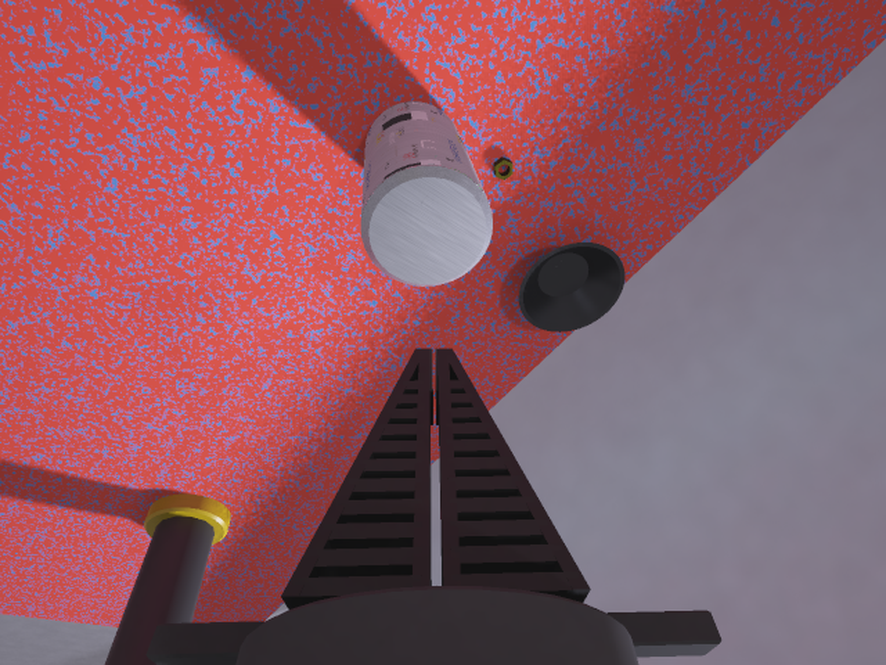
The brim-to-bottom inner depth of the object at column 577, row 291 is 22 mm.
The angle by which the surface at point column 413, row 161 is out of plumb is 1°.
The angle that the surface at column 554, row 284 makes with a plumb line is 90°.
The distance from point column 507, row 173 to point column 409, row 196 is 143 mm.
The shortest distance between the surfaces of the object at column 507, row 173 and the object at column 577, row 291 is 63 mm.
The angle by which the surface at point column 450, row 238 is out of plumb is 90°.
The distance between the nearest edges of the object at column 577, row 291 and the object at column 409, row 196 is 85 mm.
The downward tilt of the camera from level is 50°.
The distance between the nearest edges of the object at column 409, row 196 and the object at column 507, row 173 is 24 mm.
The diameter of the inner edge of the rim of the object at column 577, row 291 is 80 mm.
